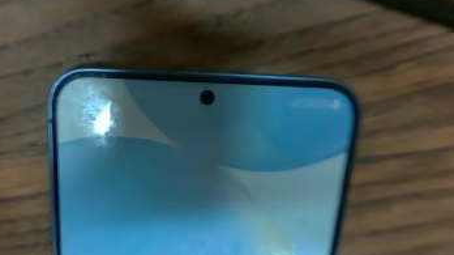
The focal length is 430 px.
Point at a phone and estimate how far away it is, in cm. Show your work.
Location: (200, 250)
Endpoints: (54, 243), (337, 243)
Size in pixels = 337 − 54 = 283 px
True size ≈ 7.6 cm
Depth = focal length × true size / size in pixels = 430 × 7.6 / 283 = 11.5 cm
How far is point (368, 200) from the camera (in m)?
0.118
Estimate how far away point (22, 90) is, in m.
0.106
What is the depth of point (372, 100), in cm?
11.0
